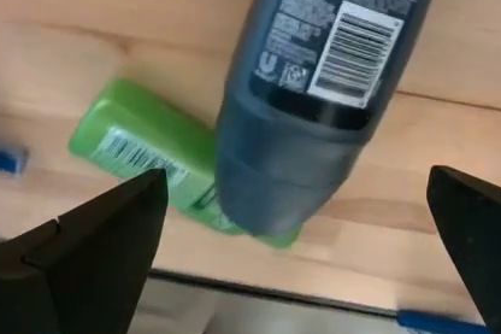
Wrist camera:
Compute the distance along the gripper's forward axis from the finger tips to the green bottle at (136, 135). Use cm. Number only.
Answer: 3.3
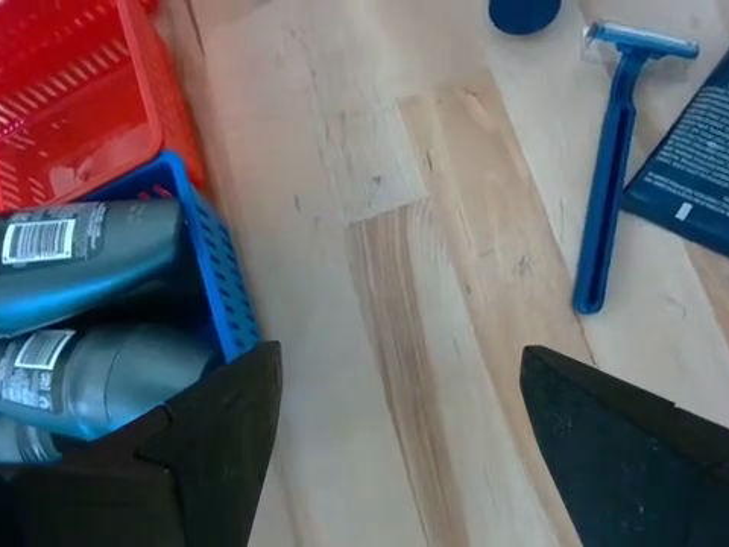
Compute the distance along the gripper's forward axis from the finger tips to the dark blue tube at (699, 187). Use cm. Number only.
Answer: 9.4
